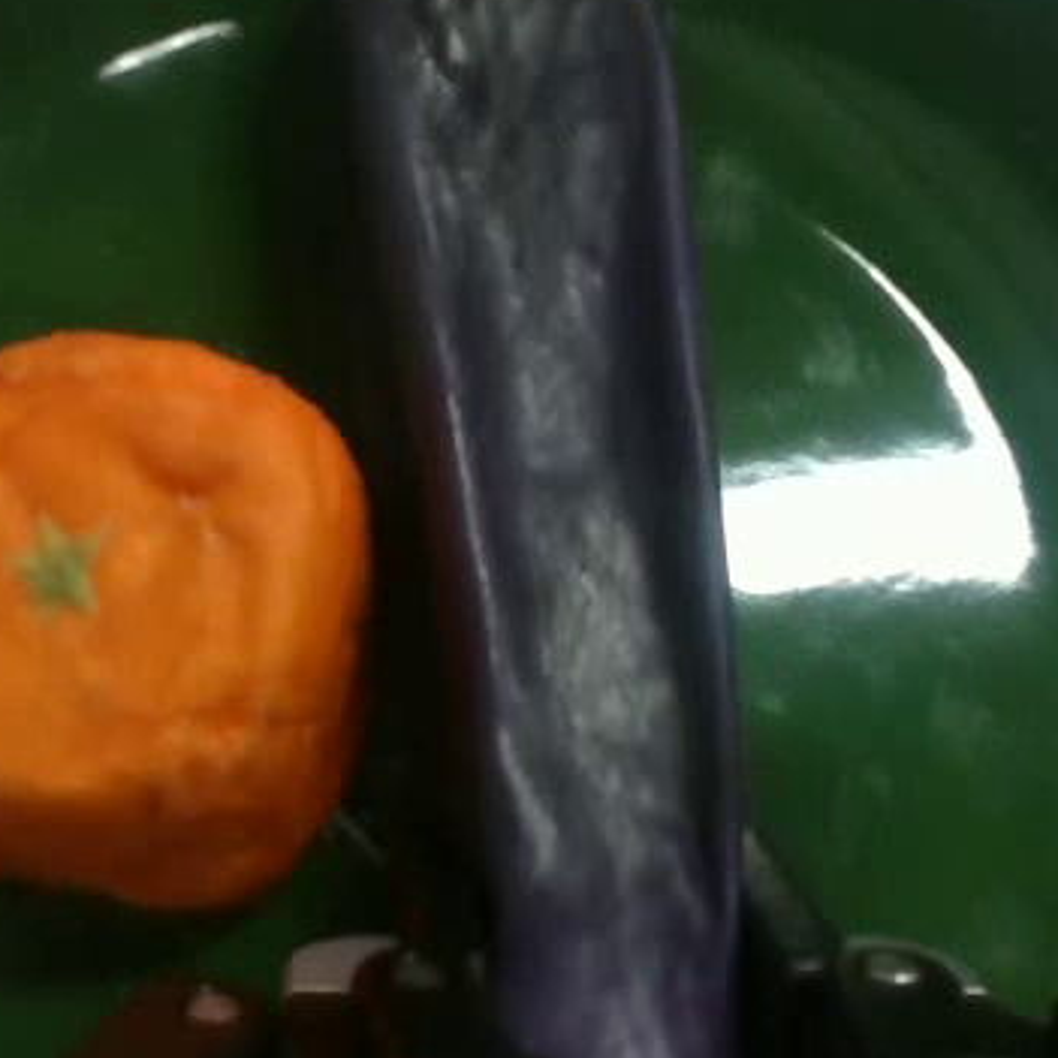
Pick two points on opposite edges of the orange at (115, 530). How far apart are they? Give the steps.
Actual span ≈ 6.3 cm
Endpoints: (76, 886), (137, 338)
Span in the image = √((137 - 76)² + (886 - 338)²) = 551 px
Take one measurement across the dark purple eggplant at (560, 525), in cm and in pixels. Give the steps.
Actual span ≈ 3.1 cm
Endpoints: (424, 544), (719, 503)
Span in the image = √((719 - 424)² + (544 - 503)²) = 298 px
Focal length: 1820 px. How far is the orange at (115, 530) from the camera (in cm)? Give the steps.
Depth = focal length × actual span / span in the image = 1820 × 6.3 / 551 = 20.8 cm
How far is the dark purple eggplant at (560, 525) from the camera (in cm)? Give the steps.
Depth = focal length × actual span / span in the image = 1820 × 3.1 / 298 = 18.9 cm
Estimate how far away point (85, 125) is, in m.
0.243
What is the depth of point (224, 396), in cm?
20.2
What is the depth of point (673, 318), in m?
0.191
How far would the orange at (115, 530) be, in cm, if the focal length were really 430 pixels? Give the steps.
Depth = focal length × actual span / span in the image = 430 × 6.3 / 551 = 4.9 cm
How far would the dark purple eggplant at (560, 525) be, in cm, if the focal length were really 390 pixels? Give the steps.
Depth = focal length × actual span / span in the image = 390 × 3.1 / 298 = 4.1 cm
